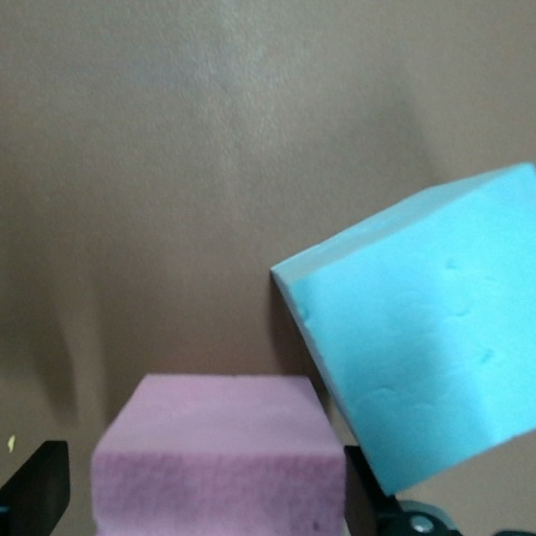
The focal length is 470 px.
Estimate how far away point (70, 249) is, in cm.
16.3
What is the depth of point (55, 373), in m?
0.17
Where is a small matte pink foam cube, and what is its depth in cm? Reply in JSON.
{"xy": [220, 469], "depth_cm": 10.7}
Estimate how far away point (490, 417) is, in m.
0.11
